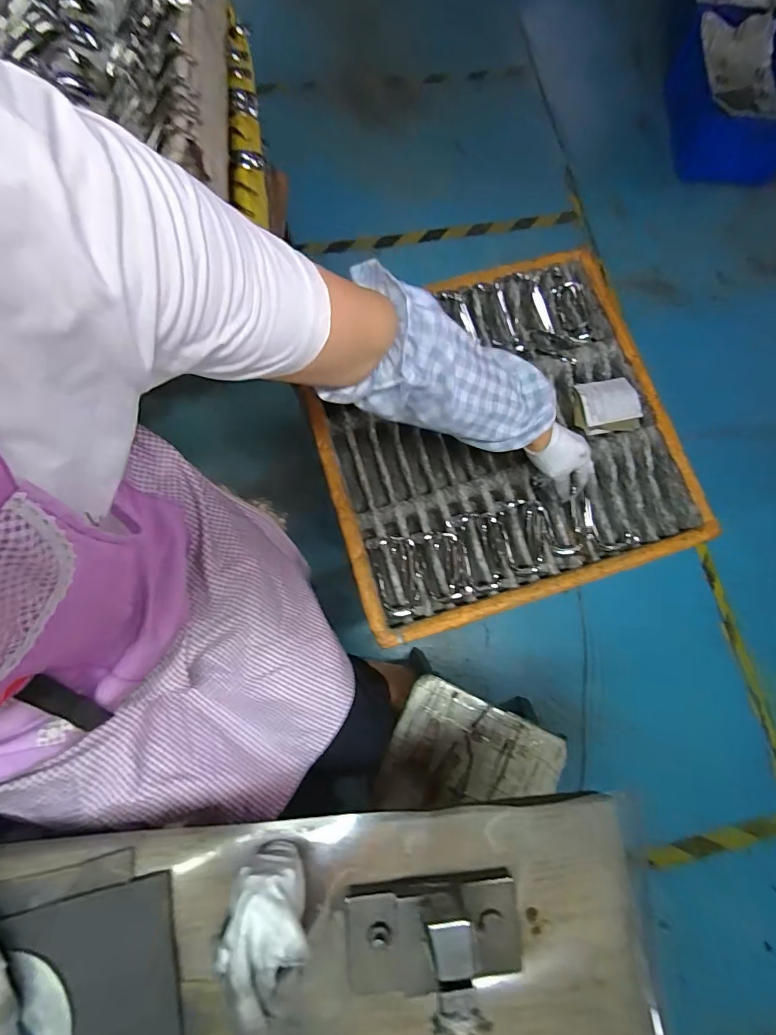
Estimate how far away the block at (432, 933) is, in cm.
33.1
